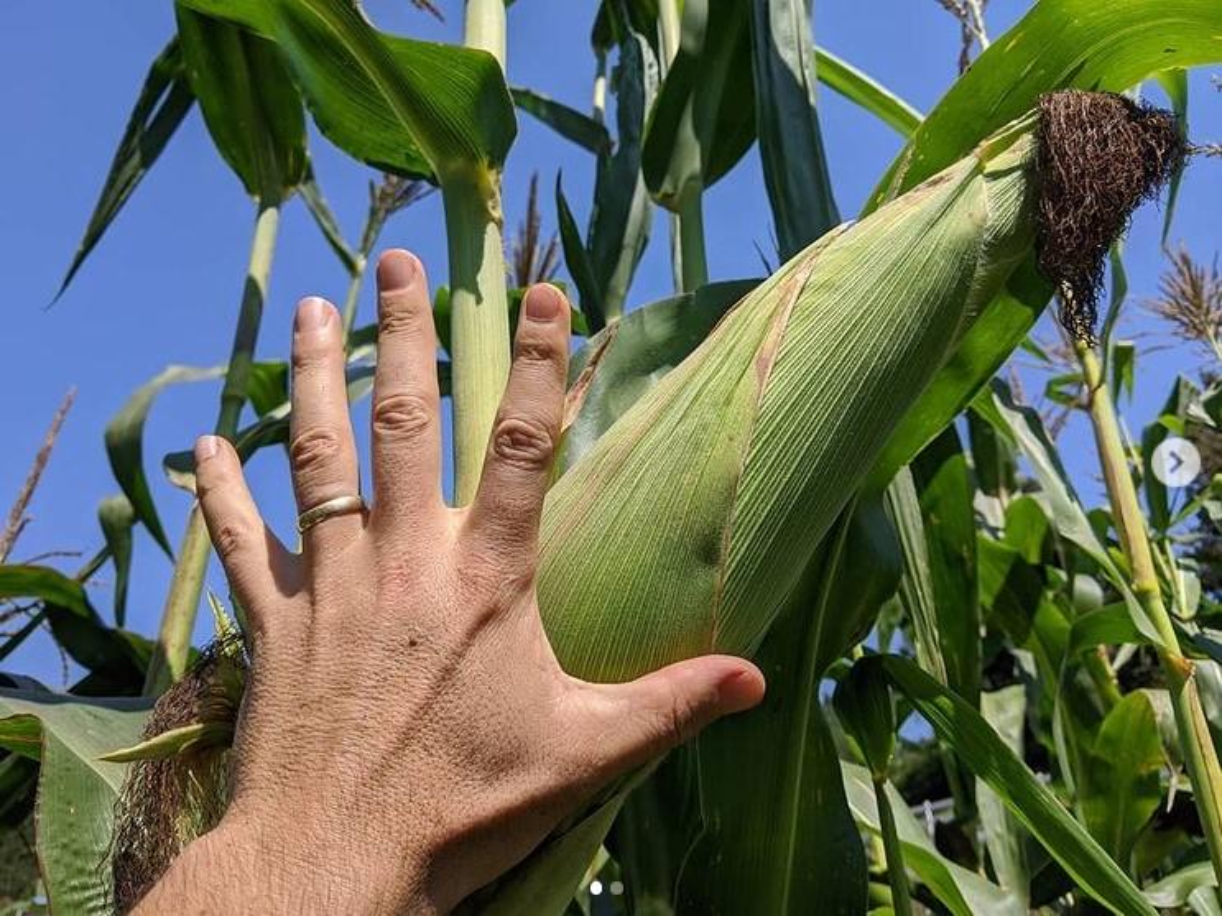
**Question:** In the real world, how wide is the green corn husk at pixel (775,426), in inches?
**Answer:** About 3 in, judging by the image.

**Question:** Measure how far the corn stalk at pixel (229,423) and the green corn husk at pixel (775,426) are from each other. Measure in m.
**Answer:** I'd say 0.63 m.

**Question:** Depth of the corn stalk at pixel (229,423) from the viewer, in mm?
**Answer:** The corn stalk at pixel (229,423) sits about 1159 mm away.

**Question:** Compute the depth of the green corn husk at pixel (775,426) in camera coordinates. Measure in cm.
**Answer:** Maybe 61 cm.

